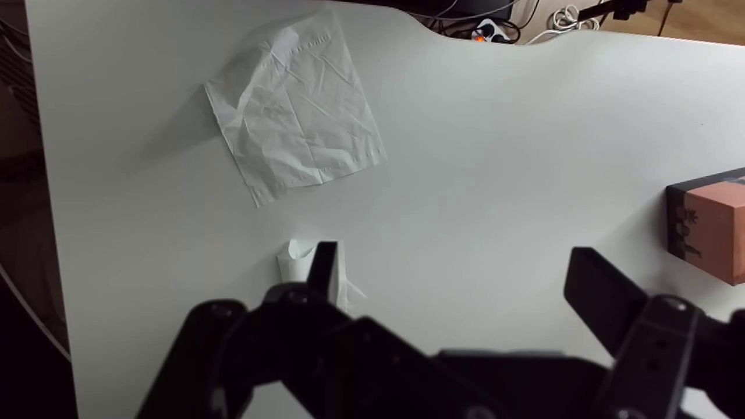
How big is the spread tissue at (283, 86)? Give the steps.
True size: about 22.0 cm
Edges: (263, 30), (318, 184)
Size in pixels = sqrt((318 - 263)^2 + (184 - 30)^2) = 164 px
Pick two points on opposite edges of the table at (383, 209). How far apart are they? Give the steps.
True size: about 92.6 cm
Edges: (53, 209), (662, 209)
Size in pixels = 662 - 53 = 609 px
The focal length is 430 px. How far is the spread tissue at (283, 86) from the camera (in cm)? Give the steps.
Depth = focal length * true size / size in pixels = 430 * 22.0 / 164 = 57.7 cm
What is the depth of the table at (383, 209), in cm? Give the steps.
Depth = focal length * true size / size in pixels = 430 * 92.6 / 609 = 65.4 cm
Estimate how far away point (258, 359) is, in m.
0.113
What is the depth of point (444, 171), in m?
0.639
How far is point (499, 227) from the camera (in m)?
0.671
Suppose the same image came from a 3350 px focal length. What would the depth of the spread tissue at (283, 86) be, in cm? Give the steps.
Depth = focal length * true size / size in pixels = 3350 * 22.0 / 164 = 449.4 cm
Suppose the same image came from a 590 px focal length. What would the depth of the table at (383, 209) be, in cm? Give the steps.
Depth = focal length * true size / size in pixels = 590 * 92.6 / 609 = 89.7 cm
